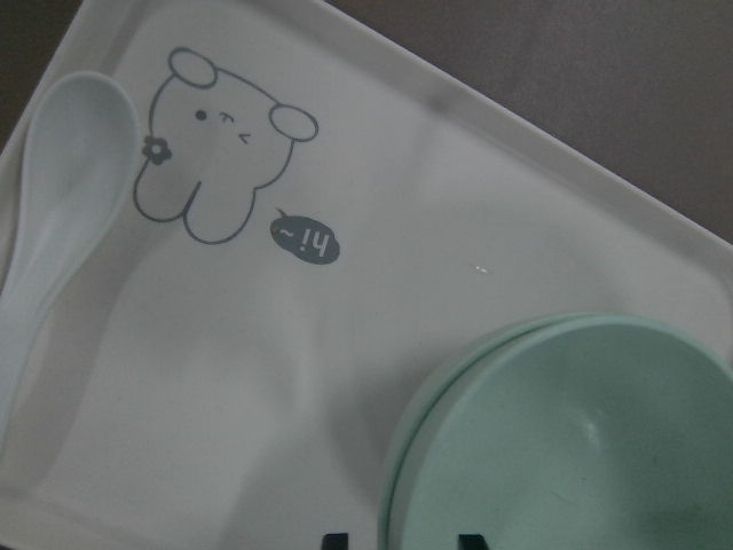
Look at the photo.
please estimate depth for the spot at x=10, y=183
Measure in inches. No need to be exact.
7 inches
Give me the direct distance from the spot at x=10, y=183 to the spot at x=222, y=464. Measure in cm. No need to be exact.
12 centimetres
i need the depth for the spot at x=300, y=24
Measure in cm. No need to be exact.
20 centimetres
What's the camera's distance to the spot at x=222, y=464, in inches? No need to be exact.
8 inches
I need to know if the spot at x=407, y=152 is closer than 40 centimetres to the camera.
yes
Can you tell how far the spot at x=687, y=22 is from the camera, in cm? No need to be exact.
24 centimetres
